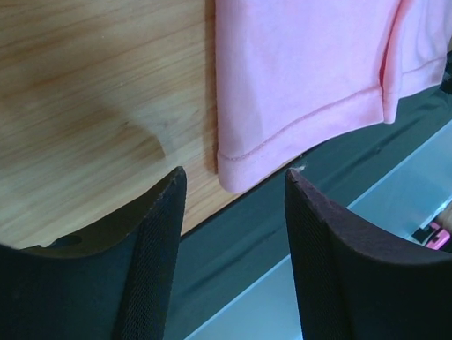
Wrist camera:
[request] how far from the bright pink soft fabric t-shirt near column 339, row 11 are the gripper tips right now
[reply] approx 0.097 m
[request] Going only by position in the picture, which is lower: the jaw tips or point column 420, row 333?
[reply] point column 420, row 333
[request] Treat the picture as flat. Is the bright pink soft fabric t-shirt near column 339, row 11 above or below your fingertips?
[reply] above
